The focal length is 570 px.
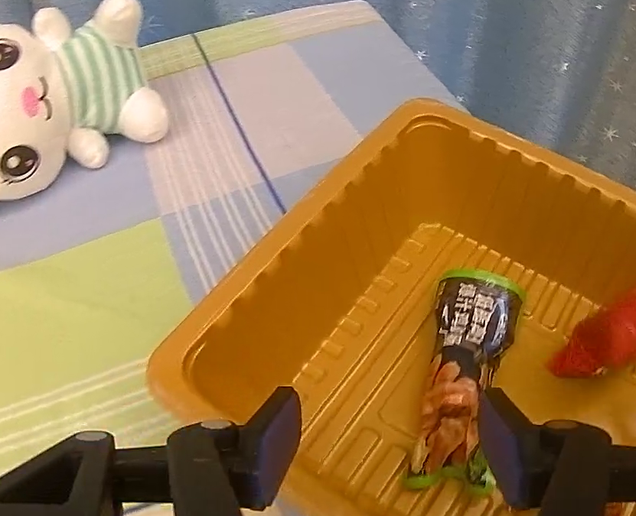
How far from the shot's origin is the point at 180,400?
20.4cm

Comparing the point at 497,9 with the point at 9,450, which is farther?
the point at 497,9

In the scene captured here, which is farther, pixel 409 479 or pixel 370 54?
pixel 370 54

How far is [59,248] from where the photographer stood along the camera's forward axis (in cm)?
34.4

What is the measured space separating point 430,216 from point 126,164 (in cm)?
21.7

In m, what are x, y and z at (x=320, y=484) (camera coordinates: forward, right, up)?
(0.184, -0.001, -0.077)

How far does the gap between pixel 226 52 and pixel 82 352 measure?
11.88 inches

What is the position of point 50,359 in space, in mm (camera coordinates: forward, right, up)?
(294, -152, -56)

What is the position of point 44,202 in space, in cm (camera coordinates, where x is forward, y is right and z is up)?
(37.2, -19.6, 3.9)

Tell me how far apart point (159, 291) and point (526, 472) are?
0.26 m

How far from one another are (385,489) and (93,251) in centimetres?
22.5

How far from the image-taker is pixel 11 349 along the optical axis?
298 millimetres

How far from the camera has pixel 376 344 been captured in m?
0.29

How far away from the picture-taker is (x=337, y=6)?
20.90 inches

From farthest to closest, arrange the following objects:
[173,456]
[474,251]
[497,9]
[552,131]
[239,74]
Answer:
[552,131]
[497,9]
[239,74]
[474,251]
[173,456]

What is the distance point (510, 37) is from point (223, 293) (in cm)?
66.9

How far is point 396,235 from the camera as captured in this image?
0.32 m

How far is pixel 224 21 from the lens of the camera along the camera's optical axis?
0.57m

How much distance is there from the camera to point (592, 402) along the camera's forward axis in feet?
0.84

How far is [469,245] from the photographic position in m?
0.32

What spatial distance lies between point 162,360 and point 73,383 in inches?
4.10

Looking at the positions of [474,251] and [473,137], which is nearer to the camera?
[473,137]

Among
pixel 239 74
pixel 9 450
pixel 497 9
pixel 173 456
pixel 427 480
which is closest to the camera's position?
pixel 173 456
